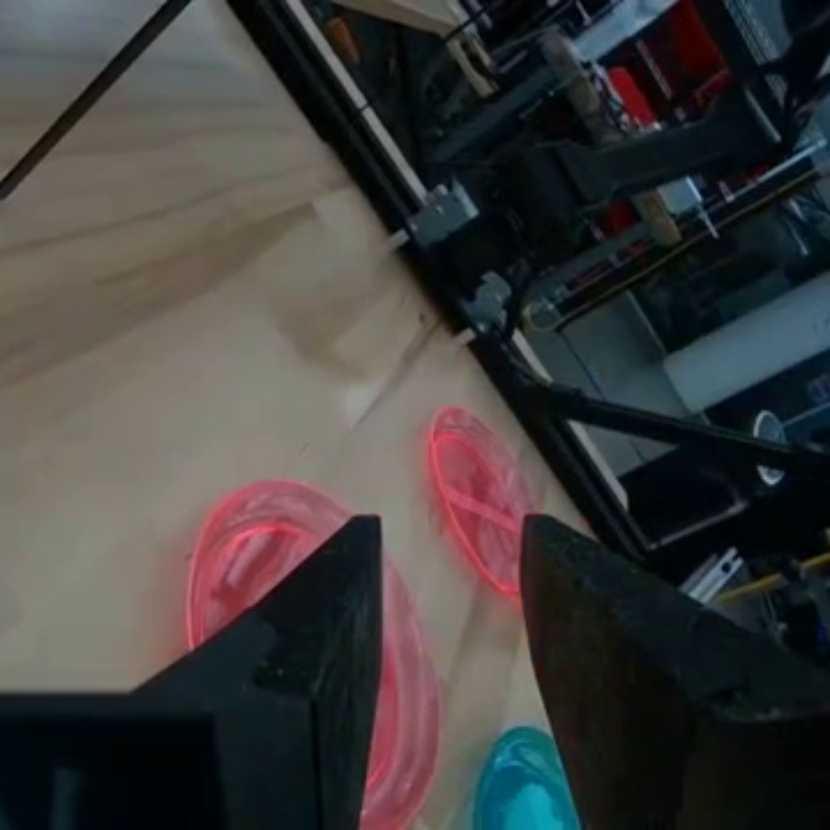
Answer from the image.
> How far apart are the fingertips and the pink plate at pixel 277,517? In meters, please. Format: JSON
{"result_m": 0.261}
